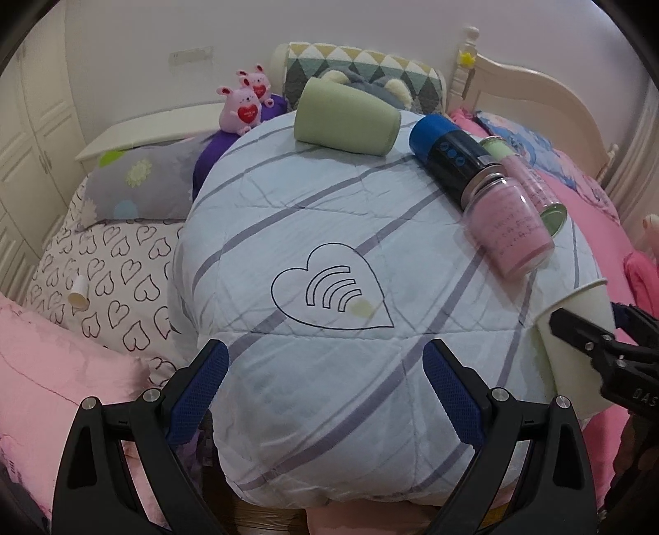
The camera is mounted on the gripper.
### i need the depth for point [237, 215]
177 mm, roughly.

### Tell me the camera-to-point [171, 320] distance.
The depth is 242 mm.

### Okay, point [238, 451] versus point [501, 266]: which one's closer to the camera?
Point [238, 451] is nearer the lens.

